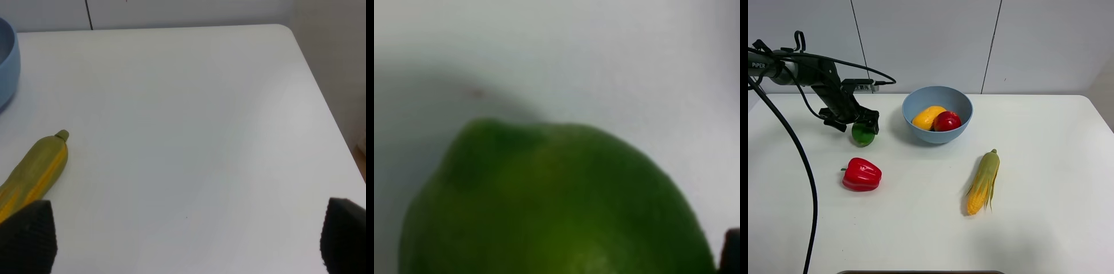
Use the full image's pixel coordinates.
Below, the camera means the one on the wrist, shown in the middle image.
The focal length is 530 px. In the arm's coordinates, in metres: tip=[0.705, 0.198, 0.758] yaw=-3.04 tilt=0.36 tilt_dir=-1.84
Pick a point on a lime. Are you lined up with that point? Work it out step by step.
Lime: pixel (557, 236)
Going straight down, the gripper lands at: (496, 260)
Error right in the image: about 0.005 m
Error up in the image: about 0.015 m
Image right, in the arm's axes = (cos(yaw), sin(yaw)) = (cos(-3.04), sin(-3.04)) = (-0.995, -0.101)
Image up, in the arm's axes = (-sin(yaw), cos(yaw)) = (0.101, -0.995)
Move = error right * image right + error up * image up = 0.005 * (-0.995, -0.101) + 0.015 * (0.101, -0.995) = (-0.003, -0.015) m
Target = tip + move = (0.705, 0.198) + (-0.003, -0.015) = (0.702, 0.183) m
Length of the move = sqrt((-0.003)^2 + (-0.015)^2) = 0.015 m
Lined up (within 0.02 m)? 0.015 < 0.02, so yes
